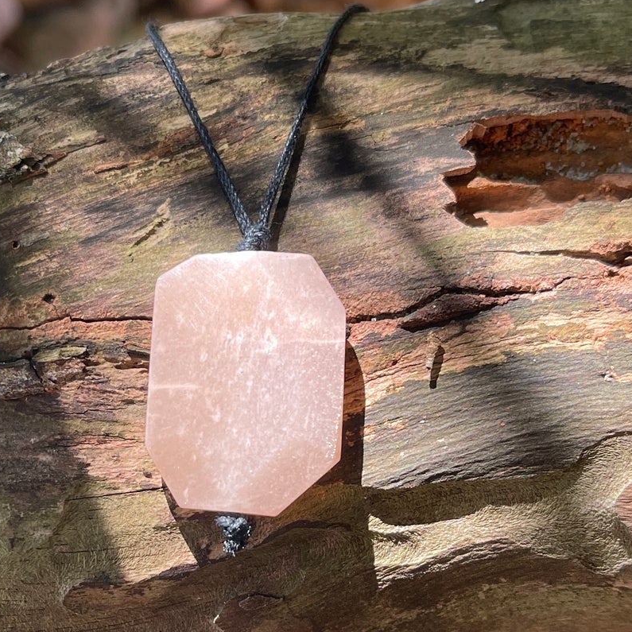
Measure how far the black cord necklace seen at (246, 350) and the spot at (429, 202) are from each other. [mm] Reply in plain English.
Close to 32 mm.
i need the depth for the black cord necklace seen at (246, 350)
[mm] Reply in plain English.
184 mm.
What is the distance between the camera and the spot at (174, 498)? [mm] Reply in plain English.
It's about 180 mm away.
